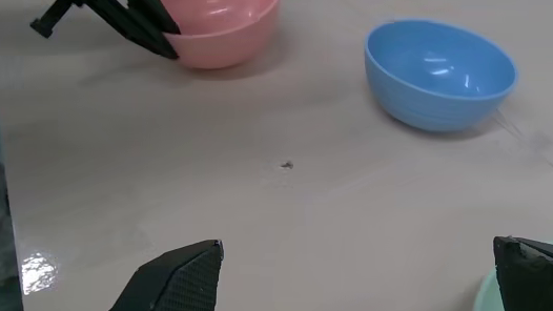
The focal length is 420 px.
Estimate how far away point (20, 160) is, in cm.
29.0
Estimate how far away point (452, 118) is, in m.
0.33
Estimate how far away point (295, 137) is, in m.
0.33
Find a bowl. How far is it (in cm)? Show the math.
Position in the image: (437, 76)
Edge pixels: (367, 75), (516, 75)
Size in the image = 516 - 367 = 149 px
Actual size: about 12.8 cm
Depth = focal length * actual size / size in the image = 420 * 12.8 / 149 = 36.1 cm
